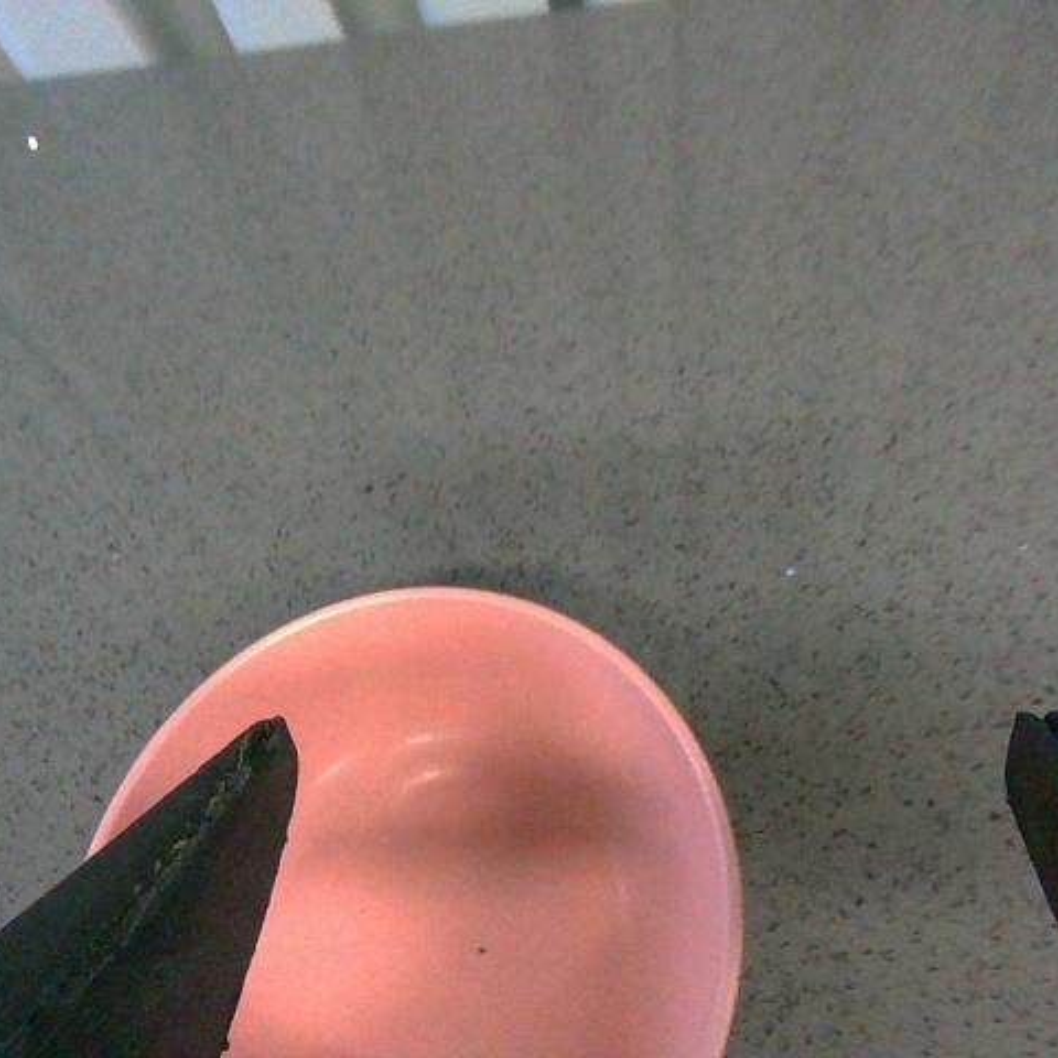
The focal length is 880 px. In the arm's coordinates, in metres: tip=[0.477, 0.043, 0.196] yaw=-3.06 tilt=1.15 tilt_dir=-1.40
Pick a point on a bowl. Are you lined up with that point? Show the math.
Bowl: pixel (422, 884)
Going straight down, the gripper lands at: (678, 960)
Gap right in the picture: about -0.067 m
Gap up in the picture: about 0.018 m
Picture right, in the arm's axes = (cos(yaw), sin(yaw)) = (cos(-3.06), sin(-3.06)) = (-0.997, -0.082)
Picture up, in the arm's axes = (-sin(yaw), cos(yaw)) = (0.082, -0.997)
Move = gap right * picture right + gap up * picture up = -0.067 * (-0.997, -0.082) + 0.018 * (0.082, -0.997) = (0.068, -0.012) m
Goal = tip + move = (0.477, 0.043) + (0.068, -0.012) = (0.545, 0.031) m
Length of the move = sqrt(0.068^2 + (-0.012)^2) = 0.069 m
Lined up (within 0.02 m)? 0.069 >= 0.02, so no
